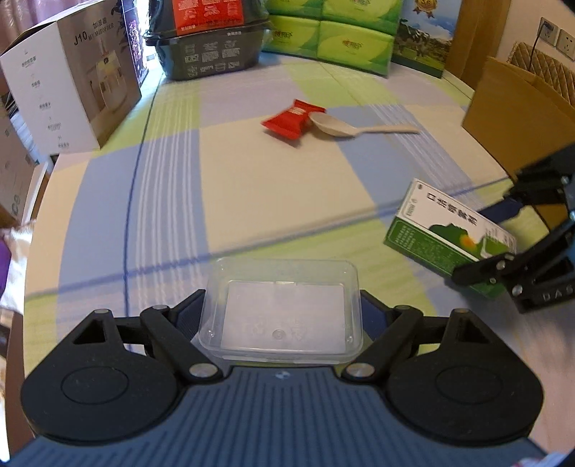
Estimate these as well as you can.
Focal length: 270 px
Checking point 470,278 against point 440,210, the one with less depth is point 470,278.
From where the picture was taken, point 174,288 is about 18 cm away.
From the look of it, point 387,17 is 31 cm from the camera.
Seen from the camera, point 318,15 lies at a depth of 35 cm.
